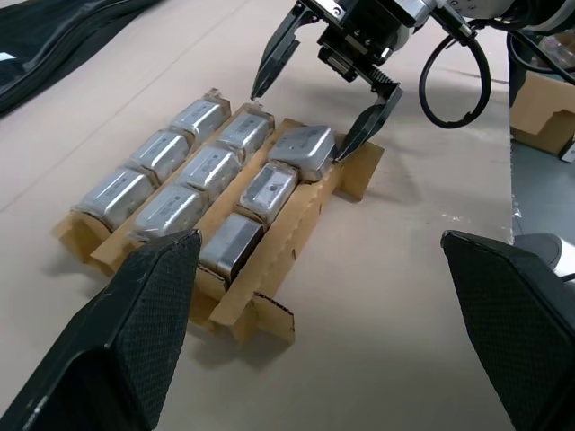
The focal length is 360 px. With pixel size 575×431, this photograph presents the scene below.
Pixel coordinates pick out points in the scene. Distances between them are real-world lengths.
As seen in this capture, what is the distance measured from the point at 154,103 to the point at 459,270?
36.8 cm

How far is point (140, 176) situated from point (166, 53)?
0.930ft

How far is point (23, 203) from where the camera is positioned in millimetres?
286

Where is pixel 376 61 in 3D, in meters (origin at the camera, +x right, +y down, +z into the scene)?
(0.063, -0.111, 0.250)

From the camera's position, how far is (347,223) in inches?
10.80

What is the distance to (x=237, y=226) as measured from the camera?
218 millimetres

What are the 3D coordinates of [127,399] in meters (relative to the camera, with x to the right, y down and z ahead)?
(-0.029, 0.033, 0.061)

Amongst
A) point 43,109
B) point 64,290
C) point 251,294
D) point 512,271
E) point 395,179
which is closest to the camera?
point 512,271

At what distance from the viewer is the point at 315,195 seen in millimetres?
245

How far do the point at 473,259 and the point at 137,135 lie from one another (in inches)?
13.19

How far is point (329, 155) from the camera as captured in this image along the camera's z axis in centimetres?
25.7

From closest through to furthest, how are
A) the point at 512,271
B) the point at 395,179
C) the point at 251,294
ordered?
the point at 512,271 → the point at 251,294 → the point at 395,179

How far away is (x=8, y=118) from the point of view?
35.9 centimetres

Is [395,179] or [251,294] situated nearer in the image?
[251,294]

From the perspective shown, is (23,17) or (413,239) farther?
(23,17)

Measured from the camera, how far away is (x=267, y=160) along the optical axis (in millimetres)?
266

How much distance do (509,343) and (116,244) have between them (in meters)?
0.21

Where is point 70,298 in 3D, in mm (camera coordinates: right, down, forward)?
(-146, 56, 233)

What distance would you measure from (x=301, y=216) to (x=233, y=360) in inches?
3.85

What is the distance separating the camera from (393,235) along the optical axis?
0.27 metres

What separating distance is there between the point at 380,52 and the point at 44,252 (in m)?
0.28

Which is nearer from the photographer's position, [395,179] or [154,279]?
[154,279]

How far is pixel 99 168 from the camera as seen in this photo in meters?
0.31
